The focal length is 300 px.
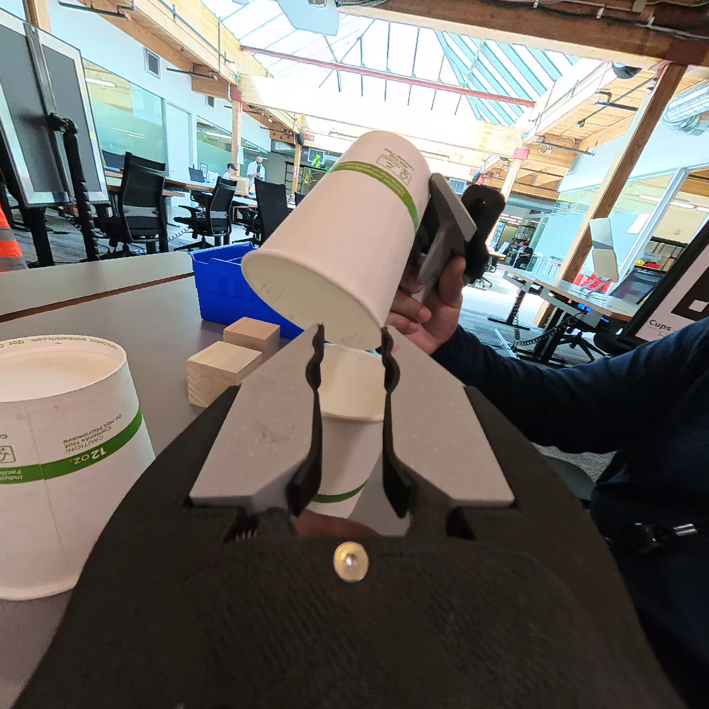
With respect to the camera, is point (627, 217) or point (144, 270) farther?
point (627, 217)

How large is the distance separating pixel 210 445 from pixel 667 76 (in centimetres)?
514.4

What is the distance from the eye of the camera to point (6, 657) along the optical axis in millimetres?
130

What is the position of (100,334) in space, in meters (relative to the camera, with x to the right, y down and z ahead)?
(-0.323, -0.026, 0.377)

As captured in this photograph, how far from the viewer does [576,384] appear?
417 mm

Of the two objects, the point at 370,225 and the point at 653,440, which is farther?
the point at 653,440

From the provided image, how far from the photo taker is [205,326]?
0.457 m

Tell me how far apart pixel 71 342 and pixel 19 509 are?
0.082 metres

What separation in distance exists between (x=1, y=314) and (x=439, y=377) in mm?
546

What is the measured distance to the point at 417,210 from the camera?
176 millimetres

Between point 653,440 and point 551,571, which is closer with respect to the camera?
point 551,571

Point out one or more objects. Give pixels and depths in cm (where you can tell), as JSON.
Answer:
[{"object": "green band", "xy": [341, 497]}, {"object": "blue bin", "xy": [226, 284], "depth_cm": 43.6}, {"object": "dark blue sleeve", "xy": [575, 391], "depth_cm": 41.2}, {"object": "grey tabletop", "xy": [115, 314], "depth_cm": 43.1}]

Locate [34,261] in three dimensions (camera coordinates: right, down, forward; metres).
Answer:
(-2.822, -0.819, 2.624)

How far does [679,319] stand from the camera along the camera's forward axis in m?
0.624

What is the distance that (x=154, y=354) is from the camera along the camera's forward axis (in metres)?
0.362

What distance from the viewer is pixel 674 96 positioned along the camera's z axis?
11.141 feet

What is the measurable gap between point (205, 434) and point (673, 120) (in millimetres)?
5604

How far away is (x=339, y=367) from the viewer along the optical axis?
0.594 ft
